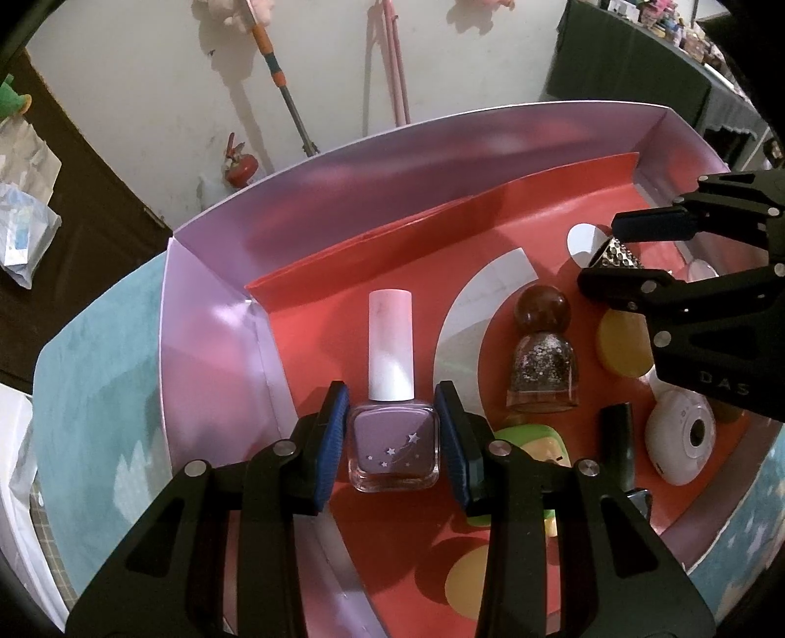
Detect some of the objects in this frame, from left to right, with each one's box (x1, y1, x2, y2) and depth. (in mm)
- purple box: [160, 102, 778, 636]; 105 mm
- red fire extinguisher: [224, 133, 259, 188]; 854 mm
- green plastic toy: [467, 424, 571, 527]; 88 mm
- glitter nail polish bottle: [507, 285, 578, 413]; 102 mm

